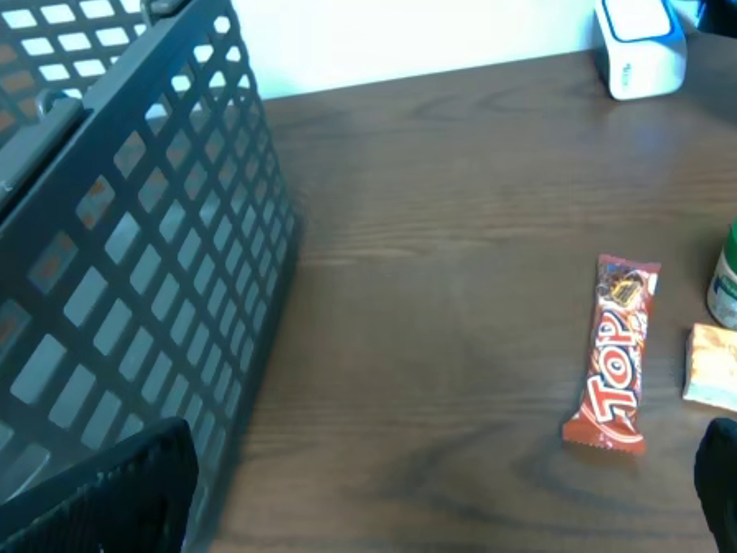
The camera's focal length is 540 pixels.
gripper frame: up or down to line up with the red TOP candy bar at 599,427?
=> Down
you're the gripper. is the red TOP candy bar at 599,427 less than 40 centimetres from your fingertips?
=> Yes
